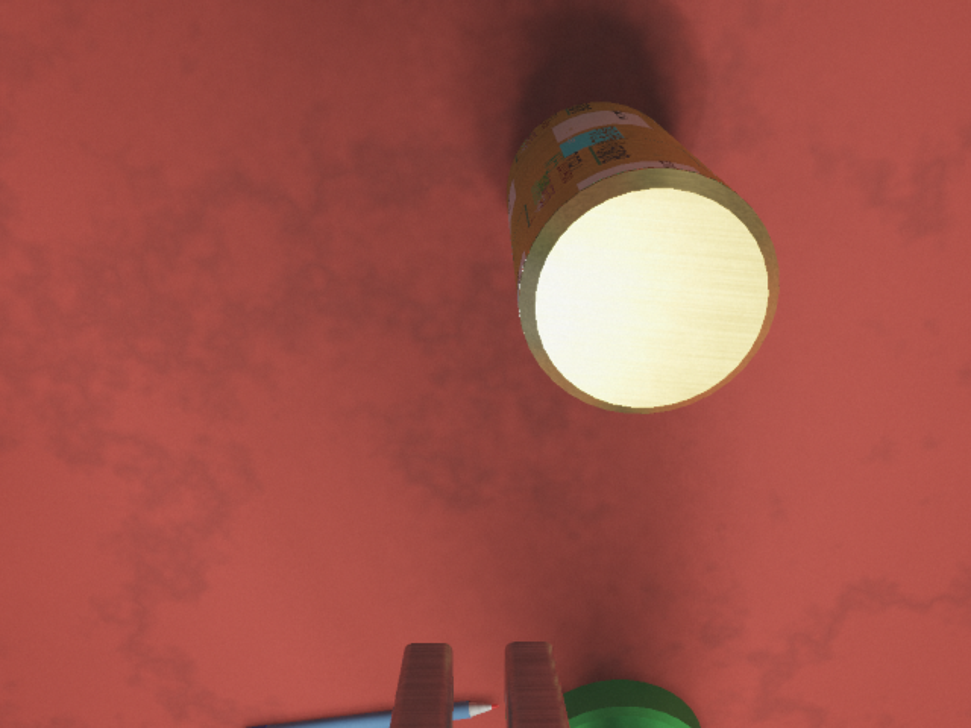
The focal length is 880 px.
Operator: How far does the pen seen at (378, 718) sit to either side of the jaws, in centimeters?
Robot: left: 4.8 centimeters
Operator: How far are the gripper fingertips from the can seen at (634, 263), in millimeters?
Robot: approximately 118 millimeters
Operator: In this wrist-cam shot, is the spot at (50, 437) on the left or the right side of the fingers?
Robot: left
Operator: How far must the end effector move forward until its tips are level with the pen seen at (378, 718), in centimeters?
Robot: approximately 22.4 centimeters
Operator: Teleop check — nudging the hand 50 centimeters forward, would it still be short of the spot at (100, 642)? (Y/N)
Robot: N
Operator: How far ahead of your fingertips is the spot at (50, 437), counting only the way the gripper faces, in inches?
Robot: approximately 9.1 inches
